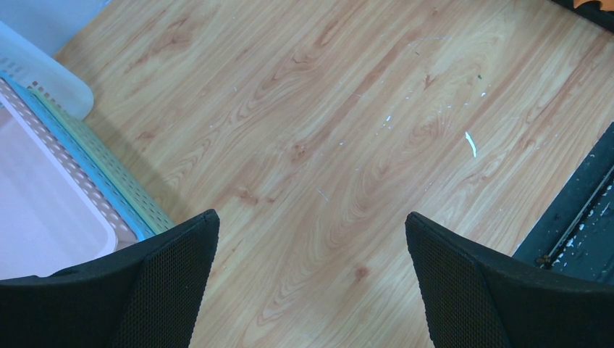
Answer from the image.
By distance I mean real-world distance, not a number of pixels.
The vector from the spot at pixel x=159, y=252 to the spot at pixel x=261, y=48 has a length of 42.7cm.
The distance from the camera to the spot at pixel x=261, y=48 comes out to 46.1cm.
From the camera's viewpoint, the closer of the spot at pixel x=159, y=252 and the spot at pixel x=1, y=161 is the spot at pixel x=159, y=252.
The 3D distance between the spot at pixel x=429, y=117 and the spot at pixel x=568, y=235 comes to 20.7cm.
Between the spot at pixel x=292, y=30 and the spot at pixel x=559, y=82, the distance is 36.5cm.
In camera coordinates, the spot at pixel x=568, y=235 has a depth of 34.9cm.
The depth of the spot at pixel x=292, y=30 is 46.3cm.
